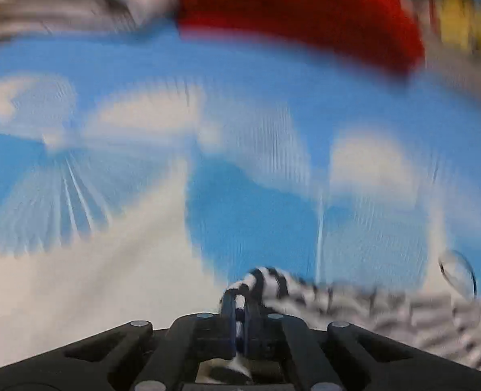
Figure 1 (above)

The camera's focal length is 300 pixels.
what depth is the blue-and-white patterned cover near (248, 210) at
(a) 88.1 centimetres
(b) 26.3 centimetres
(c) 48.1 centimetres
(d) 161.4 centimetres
b
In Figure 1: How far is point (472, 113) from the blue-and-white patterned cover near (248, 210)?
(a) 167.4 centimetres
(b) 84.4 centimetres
b
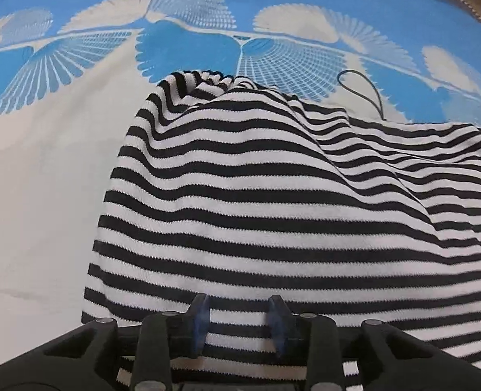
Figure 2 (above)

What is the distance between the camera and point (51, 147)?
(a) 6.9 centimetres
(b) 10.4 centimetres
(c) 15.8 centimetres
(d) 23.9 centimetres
d
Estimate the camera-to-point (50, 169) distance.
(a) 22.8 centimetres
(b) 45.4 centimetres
a
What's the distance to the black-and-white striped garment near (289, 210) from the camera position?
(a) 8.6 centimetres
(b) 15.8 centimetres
b
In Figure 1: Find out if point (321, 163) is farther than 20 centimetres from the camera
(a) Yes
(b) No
a
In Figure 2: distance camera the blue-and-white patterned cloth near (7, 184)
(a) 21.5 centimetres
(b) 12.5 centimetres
a
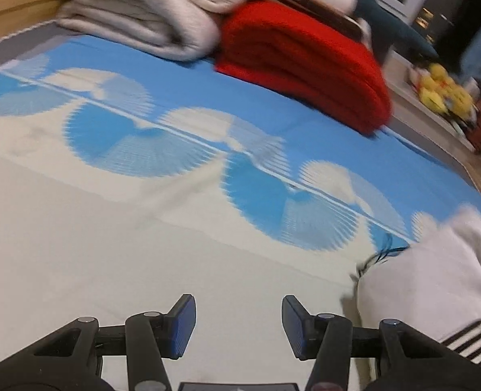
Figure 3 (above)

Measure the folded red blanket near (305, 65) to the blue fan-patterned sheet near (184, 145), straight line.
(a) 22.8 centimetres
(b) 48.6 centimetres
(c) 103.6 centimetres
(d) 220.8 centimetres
b
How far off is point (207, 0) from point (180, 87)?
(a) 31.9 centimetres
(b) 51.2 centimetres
a
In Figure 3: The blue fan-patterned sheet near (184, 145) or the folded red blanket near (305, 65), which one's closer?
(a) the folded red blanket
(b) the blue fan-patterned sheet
b
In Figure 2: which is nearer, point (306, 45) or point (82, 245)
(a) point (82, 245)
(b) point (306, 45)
a
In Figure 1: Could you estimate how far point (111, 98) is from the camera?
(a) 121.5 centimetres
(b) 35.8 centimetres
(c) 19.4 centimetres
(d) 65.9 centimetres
b
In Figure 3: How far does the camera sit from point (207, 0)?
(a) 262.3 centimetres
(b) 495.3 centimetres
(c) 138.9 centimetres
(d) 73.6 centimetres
d
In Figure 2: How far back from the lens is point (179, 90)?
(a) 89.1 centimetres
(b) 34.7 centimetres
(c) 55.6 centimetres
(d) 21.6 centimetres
d
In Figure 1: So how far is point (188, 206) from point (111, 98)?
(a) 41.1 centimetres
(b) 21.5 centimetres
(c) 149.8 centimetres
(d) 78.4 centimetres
b
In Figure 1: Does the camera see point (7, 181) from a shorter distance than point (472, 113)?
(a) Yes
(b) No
a
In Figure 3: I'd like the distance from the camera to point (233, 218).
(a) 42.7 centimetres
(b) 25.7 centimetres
a
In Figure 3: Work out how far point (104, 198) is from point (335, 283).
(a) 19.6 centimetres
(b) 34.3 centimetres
b
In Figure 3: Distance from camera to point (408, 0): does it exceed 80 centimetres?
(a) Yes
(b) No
a
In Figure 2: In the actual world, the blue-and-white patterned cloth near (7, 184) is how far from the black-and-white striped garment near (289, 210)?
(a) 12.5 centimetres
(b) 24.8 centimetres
b
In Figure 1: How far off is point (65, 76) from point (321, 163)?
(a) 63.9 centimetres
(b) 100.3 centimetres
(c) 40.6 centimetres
c
